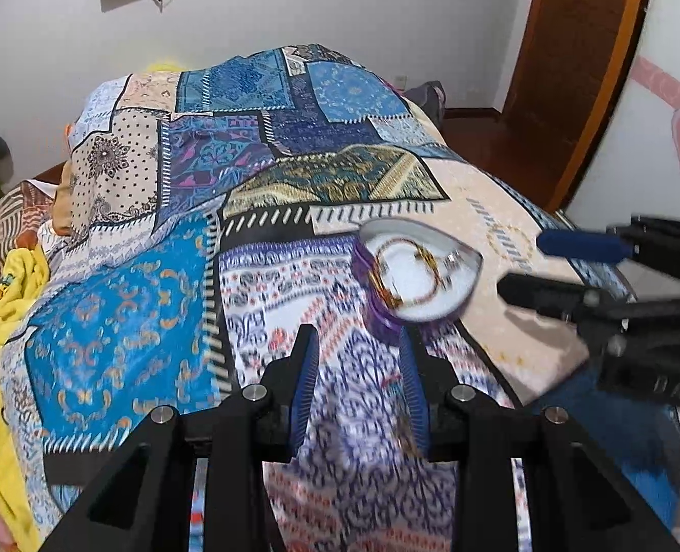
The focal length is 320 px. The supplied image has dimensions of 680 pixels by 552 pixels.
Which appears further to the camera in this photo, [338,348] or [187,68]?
[187,68]

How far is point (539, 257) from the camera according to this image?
0.275m

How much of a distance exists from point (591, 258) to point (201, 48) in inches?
57.25

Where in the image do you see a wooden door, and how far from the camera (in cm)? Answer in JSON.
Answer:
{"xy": [580, 52], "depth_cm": 99.1}

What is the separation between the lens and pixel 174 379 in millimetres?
186

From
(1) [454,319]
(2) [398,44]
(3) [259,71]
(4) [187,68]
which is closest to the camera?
(1) [454,319]

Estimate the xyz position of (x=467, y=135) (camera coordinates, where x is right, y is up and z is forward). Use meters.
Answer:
(0.775, 0.855, 1.677)

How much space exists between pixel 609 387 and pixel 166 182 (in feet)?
1.804

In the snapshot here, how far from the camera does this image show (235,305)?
0.712ft

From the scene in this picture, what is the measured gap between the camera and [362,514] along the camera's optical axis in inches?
5.34

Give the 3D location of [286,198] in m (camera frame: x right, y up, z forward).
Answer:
(-0.048, 0.068, 0.274)

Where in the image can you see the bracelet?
(401, 300)

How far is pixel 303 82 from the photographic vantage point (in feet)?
1.963

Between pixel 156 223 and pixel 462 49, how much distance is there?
1.879 metres

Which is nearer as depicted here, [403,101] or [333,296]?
[333,296]

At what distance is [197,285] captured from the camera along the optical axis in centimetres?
23.6

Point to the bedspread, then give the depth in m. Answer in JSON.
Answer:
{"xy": [154, 282], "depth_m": 0.231}

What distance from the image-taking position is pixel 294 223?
0.261 meters

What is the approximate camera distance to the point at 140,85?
499mm

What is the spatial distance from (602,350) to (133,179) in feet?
1.901
